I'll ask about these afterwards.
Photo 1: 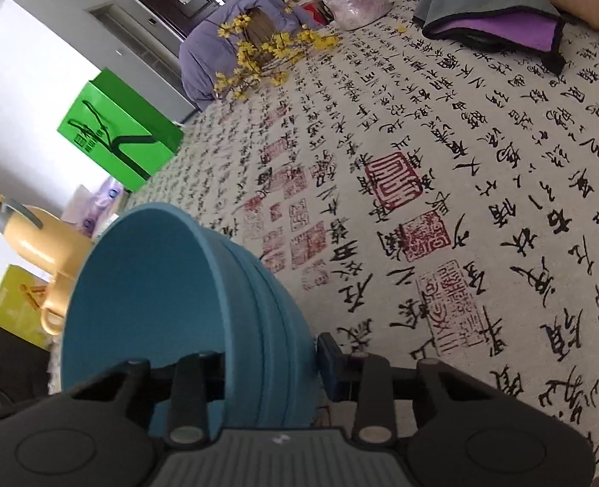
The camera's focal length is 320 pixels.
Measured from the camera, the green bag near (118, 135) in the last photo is 612 millimeters away.
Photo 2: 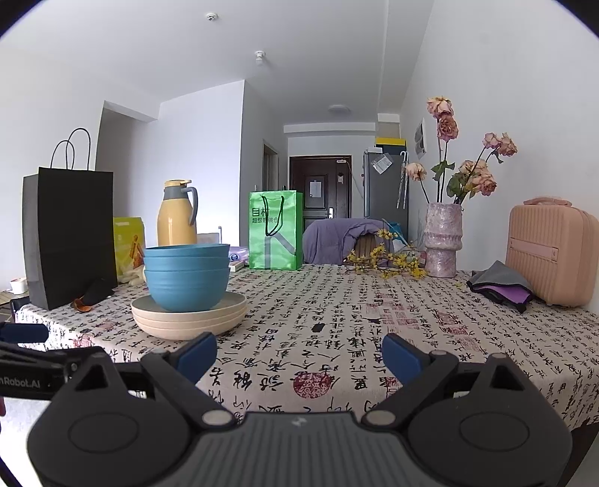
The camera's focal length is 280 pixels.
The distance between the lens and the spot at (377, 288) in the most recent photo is 695 millimeters.
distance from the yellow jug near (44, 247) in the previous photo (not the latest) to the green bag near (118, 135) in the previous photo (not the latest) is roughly 337 millimeters
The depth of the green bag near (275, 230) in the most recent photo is 953 millimeters.
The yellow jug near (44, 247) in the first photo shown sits 613 millimeters from the camera.
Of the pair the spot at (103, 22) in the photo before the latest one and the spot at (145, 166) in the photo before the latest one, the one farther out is the spot at (103, 22) in the photo before the latest one.
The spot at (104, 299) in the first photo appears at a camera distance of 169 millimeters.
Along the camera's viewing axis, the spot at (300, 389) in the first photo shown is 106 millimeters out.
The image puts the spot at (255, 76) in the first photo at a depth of 573 millimeters.
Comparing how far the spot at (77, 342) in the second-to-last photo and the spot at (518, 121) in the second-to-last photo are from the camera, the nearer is the spot at (77, 342) in the second-to-last photo.
